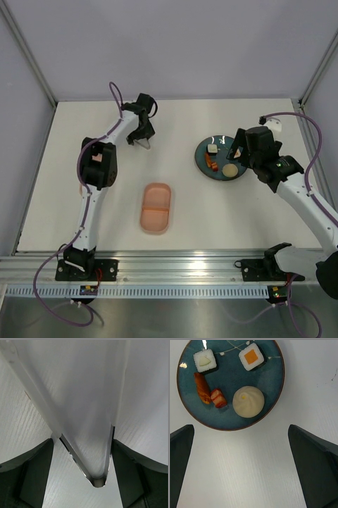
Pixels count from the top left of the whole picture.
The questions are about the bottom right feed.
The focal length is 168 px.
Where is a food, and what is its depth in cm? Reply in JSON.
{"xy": [249, 402], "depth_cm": 28.7}
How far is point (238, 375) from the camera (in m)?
0.34
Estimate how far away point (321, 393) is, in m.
0.31
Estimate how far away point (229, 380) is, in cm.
34.0
